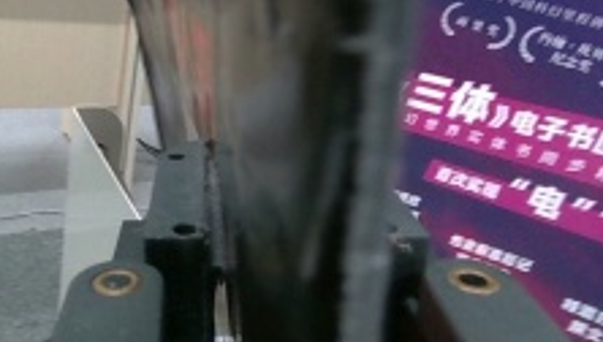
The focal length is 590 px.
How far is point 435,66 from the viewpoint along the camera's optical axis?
26.1cm

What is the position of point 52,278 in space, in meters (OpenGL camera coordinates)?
(-0.614, -0.267, -1.393)

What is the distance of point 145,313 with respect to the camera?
6.8 centimetres

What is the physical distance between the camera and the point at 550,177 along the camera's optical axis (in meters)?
0.236

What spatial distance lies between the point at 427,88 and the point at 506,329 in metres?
0.202

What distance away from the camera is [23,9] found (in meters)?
1.267

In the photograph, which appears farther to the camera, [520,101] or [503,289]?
[520,101]

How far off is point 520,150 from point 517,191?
0.052 ft

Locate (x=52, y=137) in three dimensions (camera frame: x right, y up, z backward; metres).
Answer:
(-0.893, 0.121, -2.013)

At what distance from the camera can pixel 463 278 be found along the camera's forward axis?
0.270ft

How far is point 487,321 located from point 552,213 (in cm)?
17.7

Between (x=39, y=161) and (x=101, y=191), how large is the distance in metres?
1.832

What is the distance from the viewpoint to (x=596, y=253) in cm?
22.5

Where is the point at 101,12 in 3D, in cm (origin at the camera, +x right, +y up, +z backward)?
(-49.3, 39.3, -138.9)

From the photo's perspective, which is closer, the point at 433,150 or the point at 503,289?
the point at 503,289

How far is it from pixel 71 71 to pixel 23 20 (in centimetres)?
18.5

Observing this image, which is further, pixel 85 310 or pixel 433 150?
pixel 433 150

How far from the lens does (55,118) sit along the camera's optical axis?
2135 millimetres

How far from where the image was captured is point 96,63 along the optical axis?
1451 millimetres

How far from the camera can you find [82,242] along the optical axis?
0.228 metres

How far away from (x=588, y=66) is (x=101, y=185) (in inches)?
7.06
